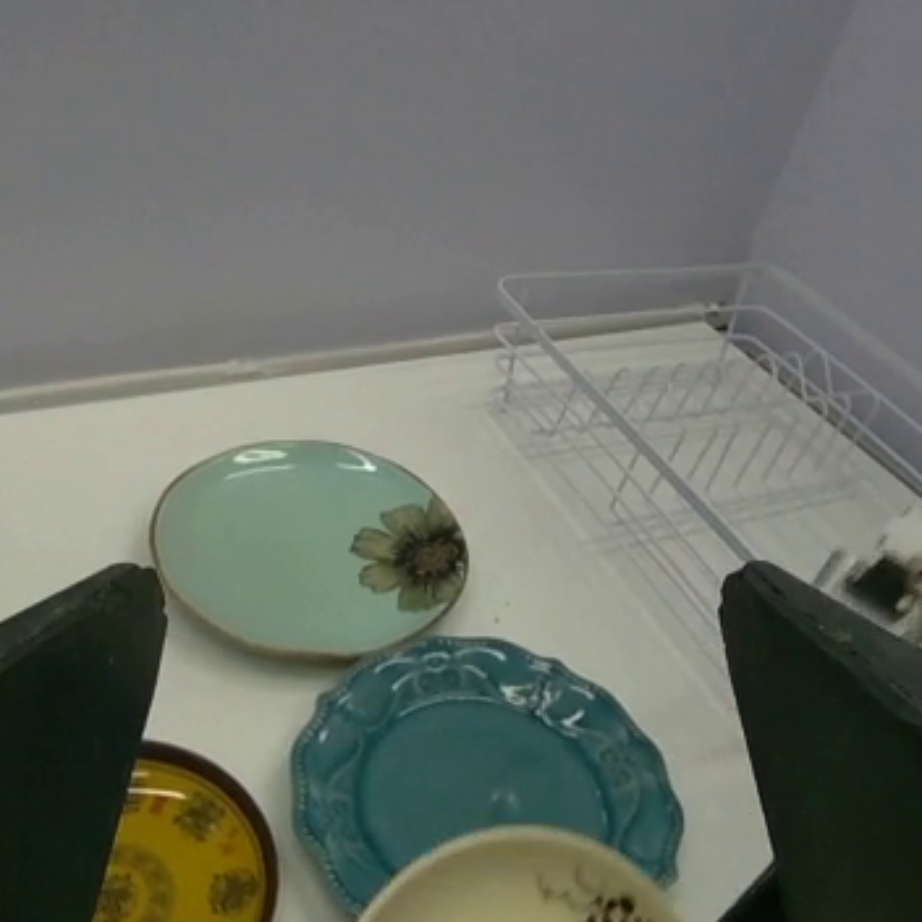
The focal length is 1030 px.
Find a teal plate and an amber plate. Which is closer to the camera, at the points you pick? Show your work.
Teal plate: at (307, 548), depth ≈ 65.8 cm
Amber plate: at (187, 902), depth ≈ 46.1 cm
Compare the depths: 46.1 < 65.8
Answer: amber plate
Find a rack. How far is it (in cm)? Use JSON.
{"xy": [726, 430], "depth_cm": 90.3}
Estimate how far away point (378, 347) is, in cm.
88.1
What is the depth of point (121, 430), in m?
0.717
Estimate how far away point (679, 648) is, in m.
0.669
